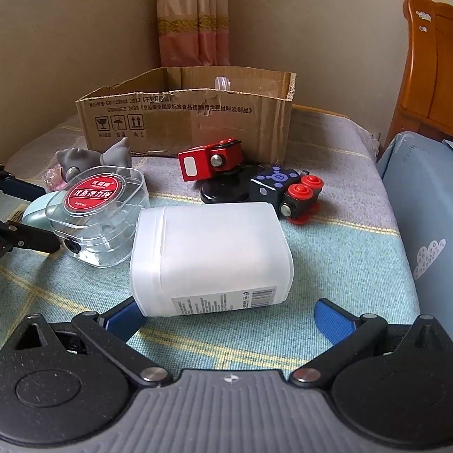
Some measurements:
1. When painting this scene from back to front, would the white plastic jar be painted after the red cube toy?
Yes.
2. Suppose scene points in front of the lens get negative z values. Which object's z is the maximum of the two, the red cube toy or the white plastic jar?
The white plastic jar.
